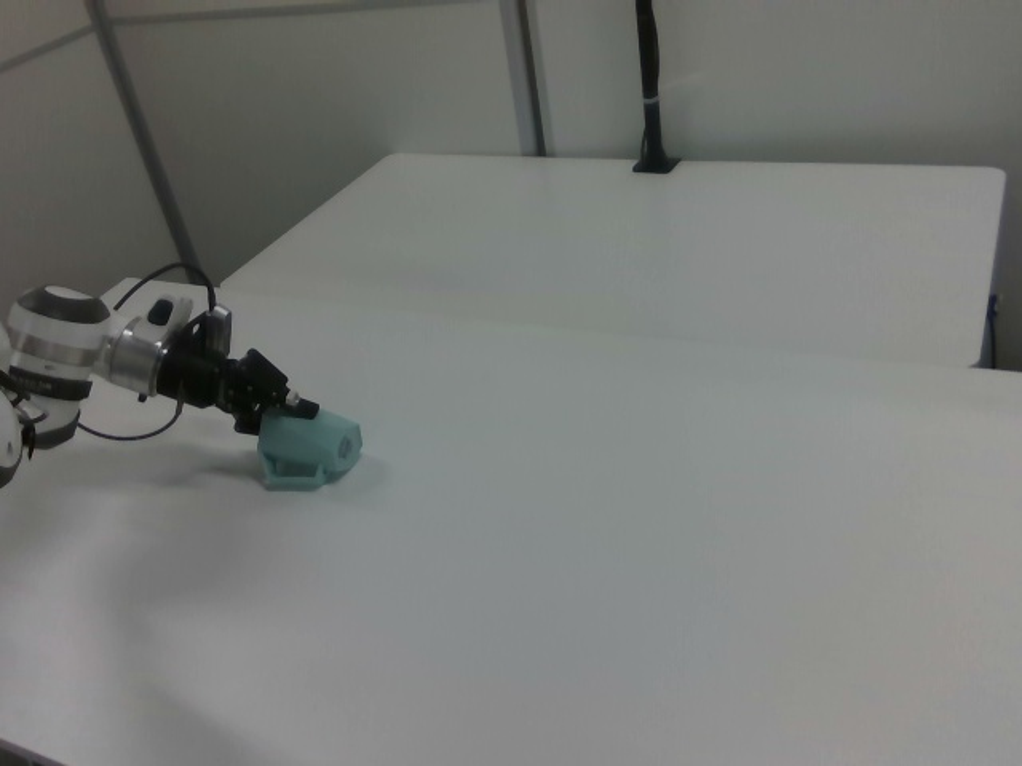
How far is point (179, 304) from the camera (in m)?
1.149
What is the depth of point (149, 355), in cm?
113.2
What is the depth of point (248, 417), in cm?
120.8
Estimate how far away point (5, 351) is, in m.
0.860
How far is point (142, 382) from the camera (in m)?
1.140
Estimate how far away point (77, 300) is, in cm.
106.5
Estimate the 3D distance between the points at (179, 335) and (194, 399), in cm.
9.0
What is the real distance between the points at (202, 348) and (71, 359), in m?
0.152
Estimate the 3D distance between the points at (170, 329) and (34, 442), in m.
0.200
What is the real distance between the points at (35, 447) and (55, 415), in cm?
4.2
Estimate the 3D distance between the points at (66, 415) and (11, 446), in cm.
38.4
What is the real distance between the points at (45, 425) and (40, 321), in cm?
11.2
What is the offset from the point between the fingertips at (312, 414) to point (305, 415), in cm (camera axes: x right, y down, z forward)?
-0.5, 0.2, -1.2
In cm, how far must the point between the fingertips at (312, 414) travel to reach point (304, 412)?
1.7
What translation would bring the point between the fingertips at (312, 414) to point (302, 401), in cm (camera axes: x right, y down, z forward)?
-0.9, -1.6, -1.1
